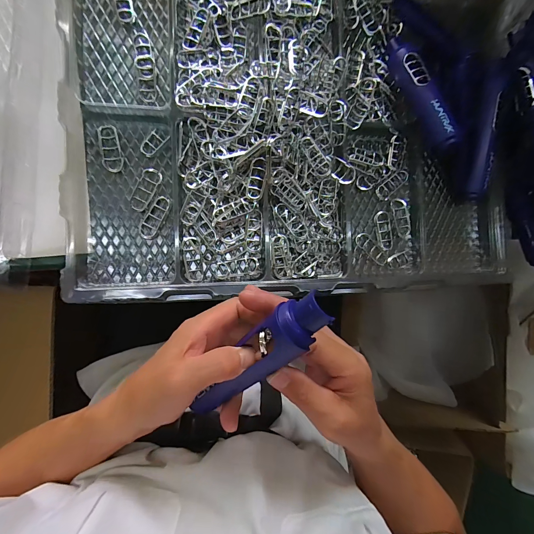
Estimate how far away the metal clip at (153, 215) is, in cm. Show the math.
Opposite edges: (165, 197), (144, 238)
True size ≈ 5.5 cm
Size in the image = √((165 − 144)² + (238 − 197)²) = 46 px
Focal length ≈ 290 px
Distance = focal length × true size / size in the image = 290 × 5.5 / 46 = 34.7 cm
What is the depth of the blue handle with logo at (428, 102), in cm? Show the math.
Opposite edges: (393, 38), (449, 148)
True size ≈ 15.4 cm
Size in the image = √((449 − 393)² + (148 − 38)²) = 123 px
Distance = focal length × true size / size in the image = 290 × 15.4 / 123 = 36.3 cm
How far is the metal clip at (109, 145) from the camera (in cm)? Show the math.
Opposite edges: (106, 125), (115, 173)
True size ≈ 5.7 cm
Size in the image = √((115 − 106)² + (173 − 125)²) = 49 px
Distance = focal length × true size / size in the image = 290 × 5.7 / 49 = 33.7 cm
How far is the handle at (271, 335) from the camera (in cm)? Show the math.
Opposite edges: (195, 413), (317, 302)
True size ≈ 13.2 cm
Size in the image = √((317 − 195)² + (413 − 302)²) = 165 px
Distance = focal length × true size / size in the image = 290 × 13.2 / 165 = 23.2 cm
